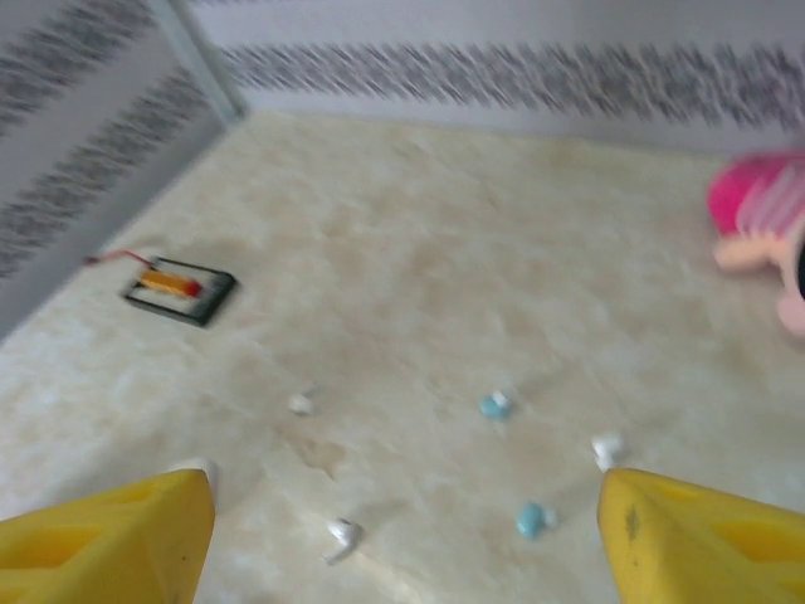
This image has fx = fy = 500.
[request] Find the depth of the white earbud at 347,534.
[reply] Roughly 353 mm from the viewpoint.
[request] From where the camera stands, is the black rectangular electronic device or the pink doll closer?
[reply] That's the pink doll.
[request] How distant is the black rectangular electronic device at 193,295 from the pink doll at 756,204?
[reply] I'd say 538 mm.
